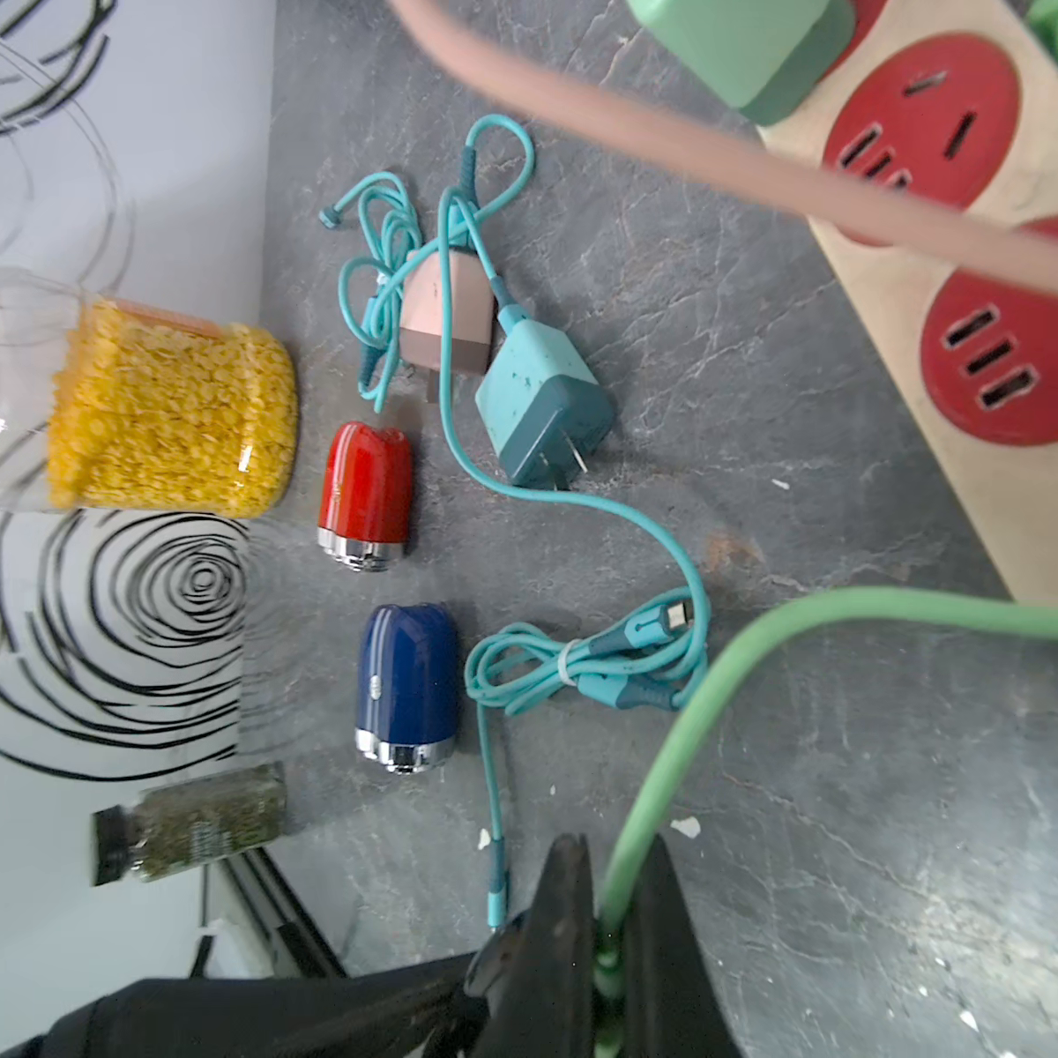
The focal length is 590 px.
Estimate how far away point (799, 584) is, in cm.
16.5
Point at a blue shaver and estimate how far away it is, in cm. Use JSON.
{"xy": [410, 644], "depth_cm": 26.5}
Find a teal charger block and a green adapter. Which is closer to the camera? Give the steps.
Teal charger block: at (546, 406), depth ≈ 20.1 cm
Green adapter: at (757, 49), depth ≈ 11.8 cm
Depths: 11.8 < 20.1
Closer to the camera: green adapter
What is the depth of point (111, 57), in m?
0.475
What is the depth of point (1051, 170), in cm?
10.2
